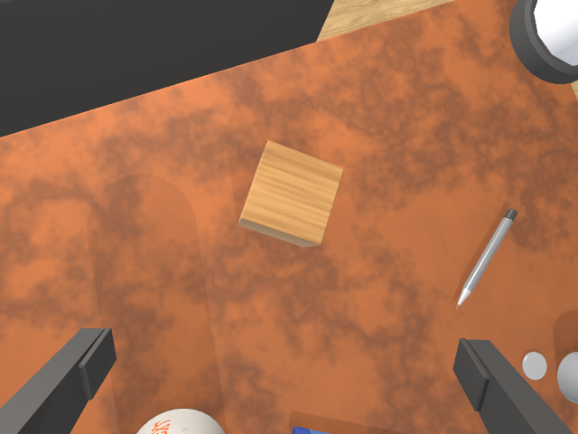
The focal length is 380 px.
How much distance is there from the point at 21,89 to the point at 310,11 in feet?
1.603

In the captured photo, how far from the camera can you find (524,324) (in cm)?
30.2

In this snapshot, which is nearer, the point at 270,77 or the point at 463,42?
the point at 270,77

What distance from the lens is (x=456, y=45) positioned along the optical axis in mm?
317

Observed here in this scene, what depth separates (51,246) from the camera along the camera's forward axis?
0.808 ft

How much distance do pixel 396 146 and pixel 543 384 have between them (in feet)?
0.734

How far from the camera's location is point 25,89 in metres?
0.573

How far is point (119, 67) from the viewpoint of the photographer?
612 mm

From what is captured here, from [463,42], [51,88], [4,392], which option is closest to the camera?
[4,392]

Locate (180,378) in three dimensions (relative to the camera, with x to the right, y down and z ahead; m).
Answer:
(-0.073, 0.108, 0.252)

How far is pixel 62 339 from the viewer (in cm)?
24.2

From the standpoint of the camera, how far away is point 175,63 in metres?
0.667

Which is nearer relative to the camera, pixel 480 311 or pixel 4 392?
pixel 4 392

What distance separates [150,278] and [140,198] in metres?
0.055

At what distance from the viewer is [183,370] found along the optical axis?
0.253 metres

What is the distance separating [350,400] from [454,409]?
0.083 metres

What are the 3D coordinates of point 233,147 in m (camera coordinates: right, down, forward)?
(-0.041, -0.051, 0.274)
